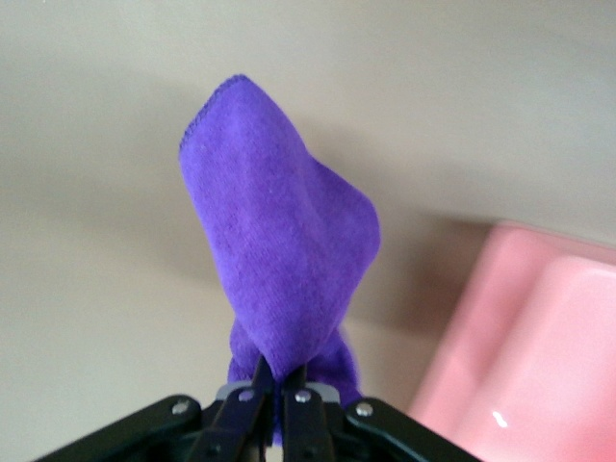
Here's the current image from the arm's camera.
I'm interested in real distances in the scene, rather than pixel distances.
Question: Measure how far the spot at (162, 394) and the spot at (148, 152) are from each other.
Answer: I get 26.4 cm.

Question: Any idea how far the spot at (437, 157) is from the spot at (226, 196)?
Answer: About 20.1 cm.

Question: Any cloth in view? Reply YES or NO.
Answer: YES.

